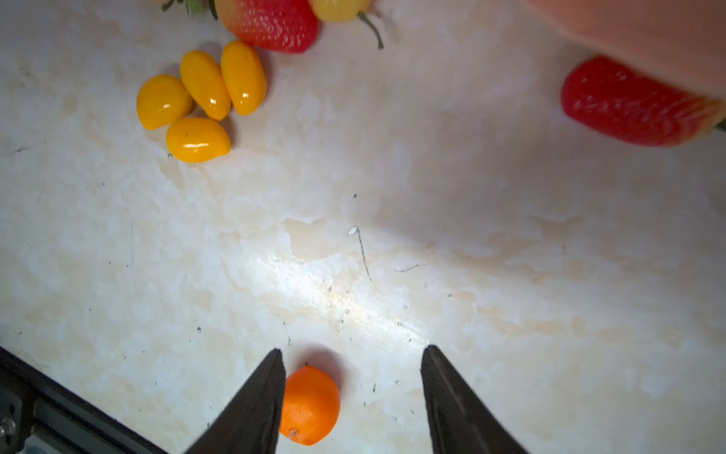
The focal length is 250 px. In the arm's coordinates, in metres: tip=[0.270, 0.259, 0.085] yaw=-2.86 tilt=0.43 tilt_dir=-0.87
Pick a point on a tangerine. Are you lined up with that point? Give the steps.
Tangerine: at (311, 402)
Spot straight below the gripper: (377, 293)
Gap right in the image ~ -0.038 m
Gap up in the image ~ -0.060 m
Image right, in the arm's axes = (cos(yaw), sin(yaw)) = (cos(-2.86), sin(-2.86)) = (-0.961, -0.278)
Image up, in the arm's axes = (-sin(yaw), cos(yaw)) = (0.278, -0.961)
Move = gap right * image right + gap up * image up = -0.038 * (-0.961, -0.278) + (-0.060) * (0.278, -0.961) = (0.020, 0.068) m
Goal = tip + move = (0.270, 0.259) + (0.020, 0.068) = (0.290, 0.327) m
Distance to move = sqrt(0.020**2 + 0.068**2) = 0.071 m
Lined up (within 0.02 m)? 0.071 >= 0.02, so no
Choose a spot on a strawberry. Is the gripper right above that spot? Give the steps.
Strawberry: at (270, 24)
Spot straight below the gripper: (377, 293)
Gap right in the image ~ -0.056 m
Gap up in the image ~ 0.147 m
Image right, in the arm's axes = (cos(yaw), sin(yaw)) = (cos(-2.86), sin(-2.86)) = (-0.961, -0.278)
Image up, in the arm's axes = (-sin(yaw), cos(yaw)) = (0.278, -0.961)
Move = gap right * image right + gap up * image up = -0.056 * (-0.961, -0.278) + 0.147 * (0.278, -0.961) = (0.095, -0.126) m
Goal = tip + move = (0.270, 0.259) + (0.095, -0.126) = (0.365, 0.133) m
Distance to move = sqrt(0.095**2 + (-0.126)**2) = 0.158 m
Lined up (within 0.02 m)? 0.158 >= 0.02, so no
